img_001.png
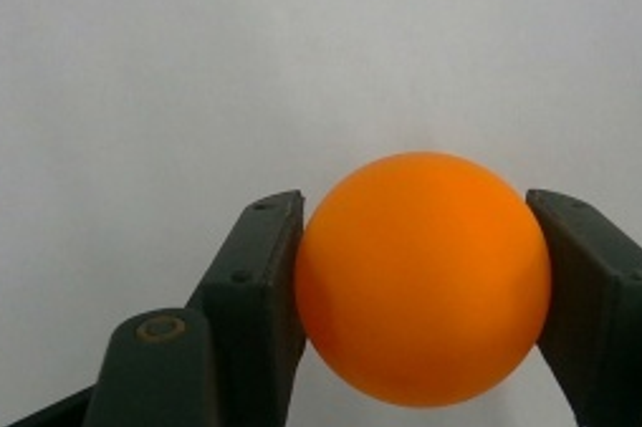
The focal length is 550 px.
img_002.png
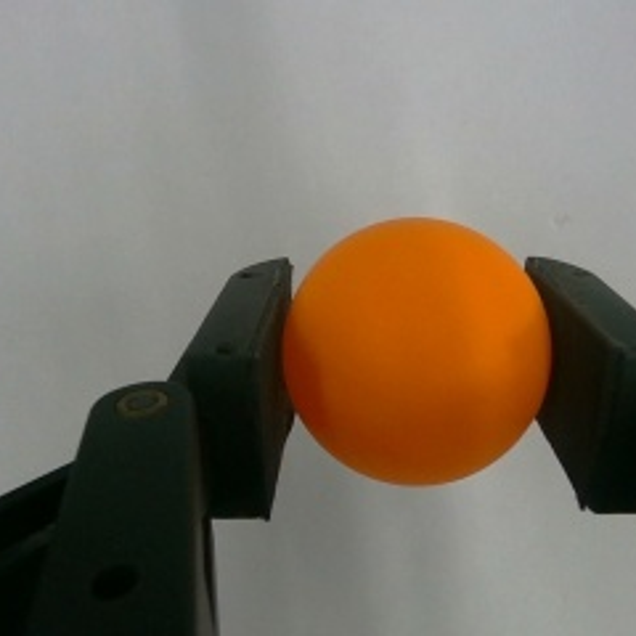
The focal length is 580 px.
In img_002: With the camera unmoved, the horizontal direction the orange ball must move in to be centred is left.
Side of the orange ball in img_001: right.
